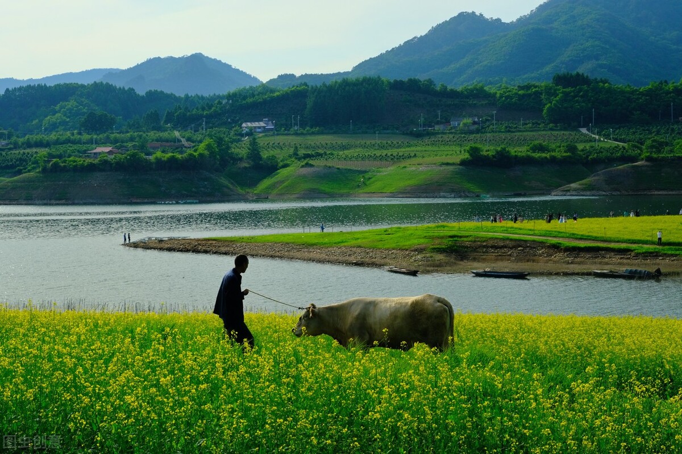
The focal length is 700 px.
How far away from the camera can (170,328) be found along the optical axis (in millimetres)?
20750

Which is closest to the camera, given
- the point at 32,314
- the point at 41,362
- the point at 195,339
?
the point at 41,362

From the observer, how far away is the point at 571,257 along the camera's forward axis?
209ft

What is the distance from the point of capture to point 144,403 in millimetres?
12062

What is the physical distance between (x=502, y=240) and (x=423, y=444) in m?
59.1

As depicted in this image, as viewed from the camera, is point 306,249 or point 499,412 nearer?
point 499,412

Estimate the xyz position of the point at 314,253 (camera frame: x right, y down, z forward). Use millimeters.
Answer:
(-2853, 2823, 74375)

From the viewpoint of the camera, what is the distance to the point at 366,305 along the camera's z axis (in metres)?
18.7

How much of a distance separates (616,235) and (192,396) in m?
64.2

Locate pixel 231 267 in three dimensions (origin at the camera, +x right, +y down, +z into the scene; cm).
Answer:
(-1076, 395, 6888)

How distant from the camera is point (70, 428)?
1234 centimetres

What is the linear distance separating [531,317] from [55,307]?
26.3 metres

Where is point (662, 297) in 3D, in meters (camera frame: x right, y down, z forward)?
(22.51, 4.94, 49.28)

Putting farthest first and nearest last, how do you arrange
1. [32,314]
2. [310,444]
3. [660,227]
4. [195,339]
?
[660,227]
[32,314]
[195,339]
[310,444]

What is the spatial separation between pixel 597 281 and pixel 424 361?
45.3 meters

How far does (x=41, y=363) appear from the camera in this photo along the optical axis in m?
14.5

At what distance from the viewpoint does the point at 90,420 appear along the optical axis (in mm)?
12297

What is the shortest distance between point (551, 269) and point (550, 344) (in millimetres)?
43802

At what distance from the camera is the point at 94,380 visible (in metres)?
13.6

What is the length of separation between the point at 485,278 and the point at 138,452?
50.7 m

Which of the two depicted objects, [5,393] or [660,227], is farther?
[660,227]

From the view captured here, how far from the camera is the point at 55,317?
75.6 ft
